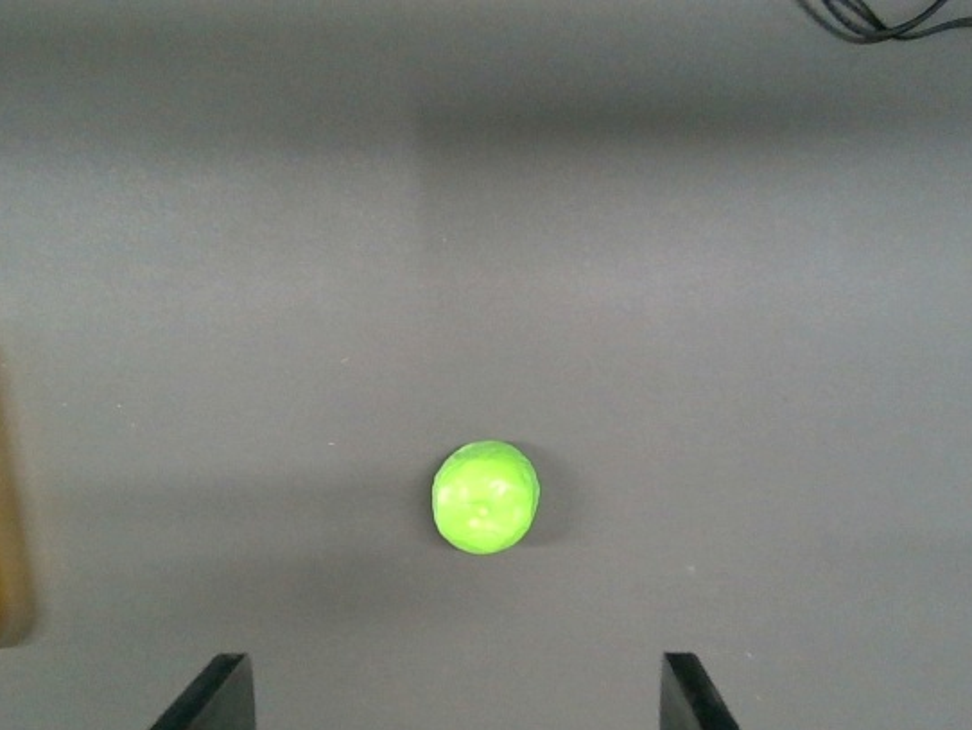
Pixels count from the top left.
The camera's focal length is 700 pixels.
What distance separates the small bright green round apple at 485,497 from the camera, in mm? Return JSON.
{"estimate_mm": 456}
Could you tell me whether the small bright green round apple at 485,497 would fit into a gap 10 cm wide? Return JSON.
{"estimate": true}
